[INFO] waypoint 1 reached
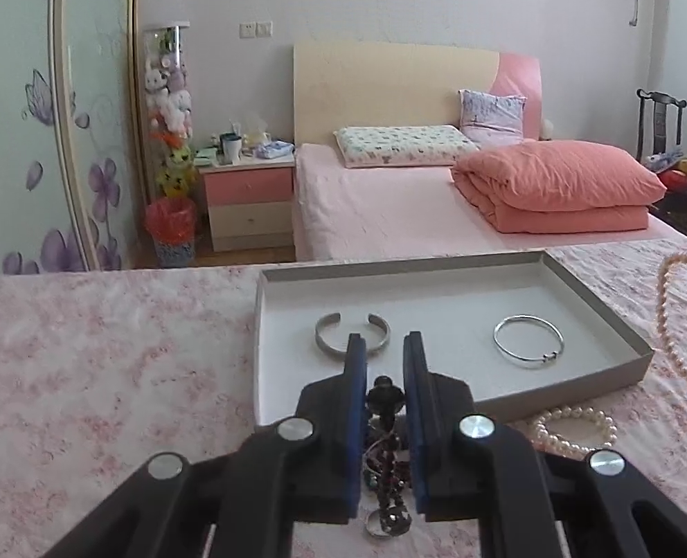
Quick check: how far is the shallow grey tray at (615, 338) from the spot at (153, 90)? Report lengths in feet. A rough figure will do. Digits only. 7
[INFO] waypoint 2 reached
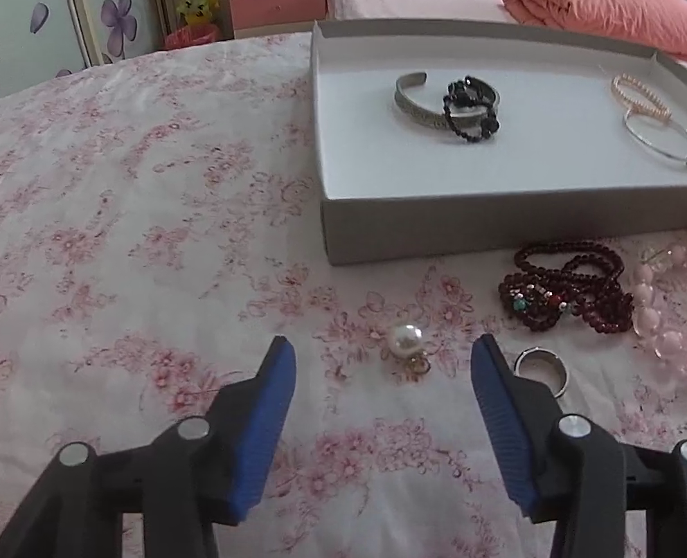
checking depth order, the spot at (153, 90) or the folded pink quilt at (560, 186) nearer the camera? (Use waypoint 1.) folded pink quilt at (560, 186)
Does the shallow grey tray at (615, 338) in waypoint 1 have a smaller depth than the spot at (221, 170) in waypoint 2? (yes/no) no
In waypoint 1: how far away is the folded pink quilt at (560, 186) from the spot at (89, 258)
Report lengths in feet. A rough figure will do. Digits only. 6
